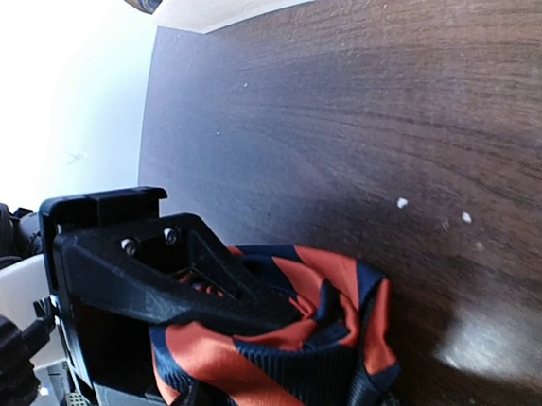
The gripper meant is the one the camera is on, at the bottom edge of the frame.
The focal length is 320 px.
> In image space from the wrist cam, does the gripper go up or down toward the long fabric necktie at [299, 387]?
Needs to go up.
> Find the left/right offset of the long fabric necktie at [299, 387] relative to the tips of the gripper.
About 2mm right, I think.
